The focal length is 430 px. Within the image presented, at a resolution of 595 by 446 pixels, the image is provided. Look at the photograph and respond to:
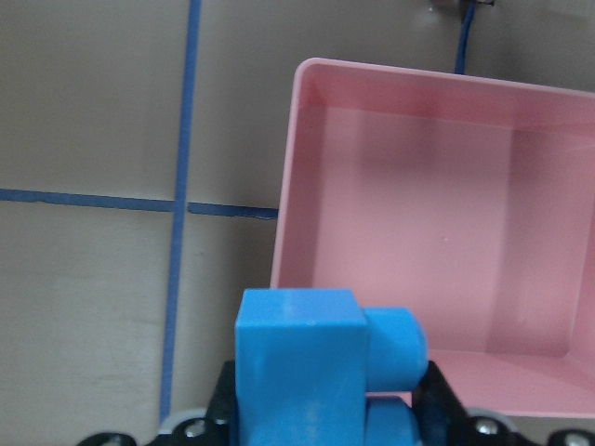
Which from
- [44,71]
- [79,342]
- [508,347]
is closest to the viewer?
[44,71]

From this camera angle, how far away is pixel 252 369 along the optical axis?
0.12m

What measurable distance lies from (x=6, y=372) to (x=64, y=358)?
0.158ft

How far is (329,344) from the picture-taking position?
0.12 m

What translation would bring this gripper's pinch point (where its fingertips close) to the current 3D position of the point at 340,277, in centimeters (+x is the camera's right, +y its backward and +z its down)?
(2.3, -21.1, -1.2)

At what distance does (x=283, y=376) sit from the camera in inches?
4.75

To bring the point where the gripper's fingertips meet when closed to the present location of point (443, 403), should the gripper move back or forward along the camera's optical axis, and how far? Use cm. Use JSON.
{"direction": "back", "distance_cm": 3.5}

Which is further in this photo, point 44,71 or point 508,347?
point 508,347

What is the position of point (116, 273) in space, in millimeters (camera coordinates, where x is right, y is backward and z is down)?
(-152, -358, 41)

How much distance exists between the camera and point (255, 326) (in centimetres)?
11.8

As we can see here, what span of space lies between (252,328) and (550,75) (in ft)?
1.26

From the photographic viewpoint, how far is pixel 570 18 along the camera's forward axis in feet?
1.23

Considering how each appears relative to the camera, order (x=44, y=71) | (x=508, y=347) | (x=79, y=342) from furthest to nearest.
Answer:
(x=508, y=347)
(x=79, y=342)
(x=44, y=71)

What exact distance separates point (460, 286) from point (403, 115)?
159 millimetres

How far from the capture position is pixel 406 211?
14.67 inches

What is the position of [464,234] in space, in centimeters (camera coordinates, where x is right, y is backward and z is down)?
(14.5, -38.0, 0.9)

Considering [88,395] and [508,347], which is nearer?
[88,395]

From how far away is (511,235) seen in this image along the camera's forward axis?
1.262ft

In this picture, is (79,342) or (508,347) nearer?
(79,342)

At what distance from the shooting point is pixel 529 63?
1.229 ft

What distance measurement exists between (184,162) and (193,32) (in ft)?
0.34

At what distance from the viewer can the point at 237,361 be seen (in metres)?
0.12

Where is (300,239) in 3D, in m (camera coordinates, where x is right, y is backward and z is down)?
(0.001, -0.365, 0.012)

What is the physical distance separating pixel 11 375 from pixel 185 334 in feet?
0.48

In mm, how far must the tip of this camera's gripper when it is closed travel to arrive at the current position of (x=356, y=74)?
195

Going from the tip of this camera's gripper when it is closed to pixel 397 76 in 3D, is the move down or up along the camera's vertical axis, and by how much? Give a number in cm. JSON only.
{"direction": "up", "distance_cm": 15.0}

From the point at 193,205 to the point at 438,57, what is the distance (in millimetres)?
242
